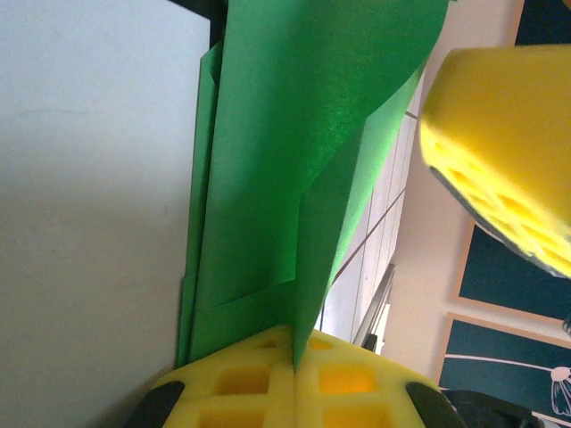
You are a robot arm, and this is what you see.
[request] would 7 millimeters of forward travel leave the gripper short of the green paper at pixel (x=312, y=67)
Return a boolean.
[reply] True
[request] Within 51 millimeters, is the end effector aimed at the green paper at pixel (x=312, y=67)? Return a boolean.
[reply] False
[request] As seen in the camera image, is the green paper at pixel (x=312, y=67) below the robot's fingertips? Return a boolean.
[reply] False
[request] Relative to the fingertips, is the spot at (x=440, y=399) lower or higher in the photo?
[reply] Lower
